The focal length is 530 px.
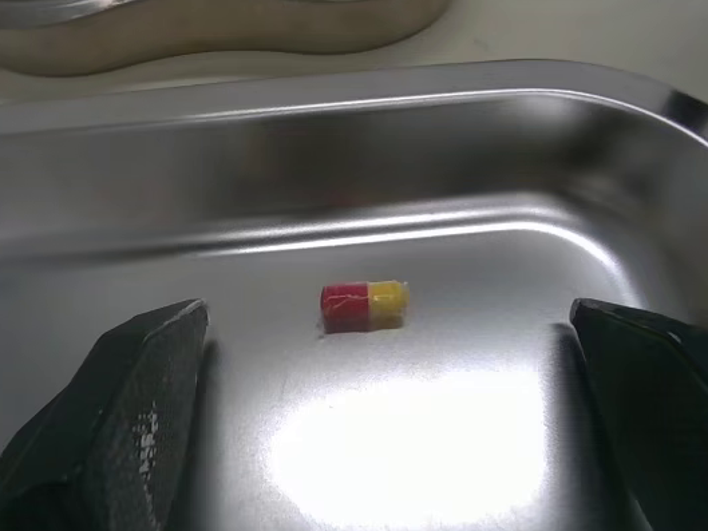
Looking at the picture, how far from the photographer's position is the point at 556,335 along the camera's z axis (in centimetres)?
10.8

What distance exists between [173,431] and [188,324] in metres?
0.018

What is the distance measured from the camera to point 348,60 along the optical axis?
0.498 ft

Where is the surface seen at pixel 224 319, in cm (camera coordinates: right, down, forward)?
(-2.7, 1.1, 11.1)

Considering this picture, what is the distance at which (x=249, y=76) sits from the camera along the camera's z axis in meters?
0.147

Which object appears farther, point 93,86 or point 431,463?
point 93,86

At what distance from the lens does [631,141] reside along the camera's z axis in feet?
0.358

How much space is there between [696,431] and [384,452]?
50 millimetres

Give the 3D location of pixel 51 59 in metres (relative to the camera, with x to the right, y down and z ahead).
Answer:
(-0.084, -0.058, 0.145)

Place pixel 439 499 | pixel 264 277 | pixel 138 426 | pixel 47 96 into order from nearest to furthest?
pixel 138 426 → pixel 439 499 → pixel 264 277 → pixel 47 96

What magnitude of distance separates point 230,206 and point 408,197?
0.040 meters

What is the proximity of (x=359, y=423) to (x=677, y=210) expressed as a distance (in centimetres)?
7.6

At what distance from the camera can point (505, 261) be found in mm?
116

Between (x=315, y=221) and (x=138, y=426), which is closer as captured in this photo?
(x=138, y=426)

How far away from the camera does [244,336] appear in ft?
0.358

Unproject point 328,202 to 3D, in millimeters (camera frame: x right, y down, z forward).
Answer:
(-6, -14, 119)

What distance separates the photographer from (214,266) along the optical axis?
117mm

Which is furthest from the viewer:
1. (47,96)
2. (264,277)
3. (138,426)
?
(47,96)

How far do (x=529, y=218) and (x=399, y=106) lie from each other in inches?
1.56

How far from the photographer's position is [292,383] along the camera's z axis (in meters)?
0.103

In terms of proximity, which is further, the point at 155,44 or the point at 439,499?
the point at 155,44

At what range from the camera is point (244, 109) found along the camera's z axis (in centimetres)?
10.8

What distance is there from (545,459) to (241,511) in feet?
0.178
